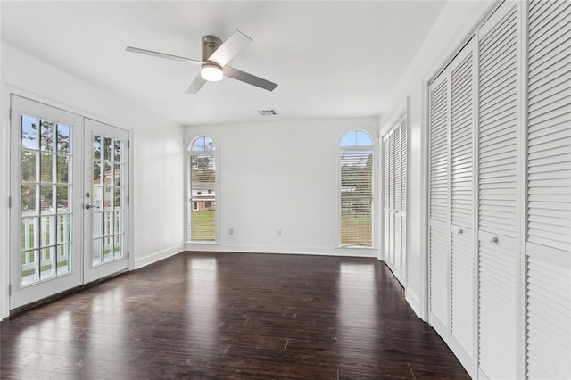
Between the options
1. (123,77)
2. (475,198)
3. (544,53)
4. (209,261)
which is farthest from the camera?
(209,261)

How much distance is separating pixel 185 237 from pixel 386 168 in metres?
4.14

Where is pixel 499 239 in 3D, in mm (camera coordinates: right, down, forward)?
(1120, 260, 1457)

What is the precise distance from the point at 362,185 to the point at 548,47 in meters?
4.09

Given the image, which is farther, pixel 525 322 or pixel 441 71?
pixel 441 71

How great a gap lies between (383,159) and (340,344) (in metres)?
3.39

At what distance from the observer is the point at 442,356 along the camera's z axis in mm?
2008

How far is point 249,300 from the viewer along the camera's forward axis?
3068 millimetres

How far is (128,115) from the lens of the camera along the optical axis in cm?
417

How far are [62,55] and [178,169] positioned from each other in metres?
2.96

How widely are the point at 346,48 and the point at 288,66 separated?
2.16ft

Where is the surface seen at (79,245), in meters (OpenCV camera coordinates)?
(-2.52, 0.68, 3.41)

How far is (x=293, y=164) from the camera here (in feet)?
17.6

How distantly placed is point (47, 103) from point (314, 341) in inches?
141

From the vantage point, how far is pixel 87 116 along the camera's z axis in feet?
11.5

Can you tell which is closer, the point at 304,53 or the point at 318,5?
the point at 318,5

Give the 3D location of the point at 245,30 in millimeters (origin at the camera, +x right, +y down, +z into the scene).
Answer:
(-333, -1336, 2332)

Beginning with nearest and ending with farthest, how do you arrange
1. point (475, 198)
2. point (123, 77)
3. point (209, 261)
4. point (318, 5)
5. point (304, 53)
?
point (475, 198) → point (318, 5) → point (304, 53) → point (123, 77) → point (209, 261)

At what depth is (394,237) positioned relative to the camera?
13.0ft

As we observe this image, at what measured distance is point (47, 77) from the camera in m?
2.95

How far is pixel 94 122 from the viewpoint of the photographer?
3.61m

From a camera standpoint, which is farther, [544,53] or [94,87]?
[94,87]

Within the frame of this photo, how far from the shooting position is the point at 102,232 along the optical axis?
3.78m
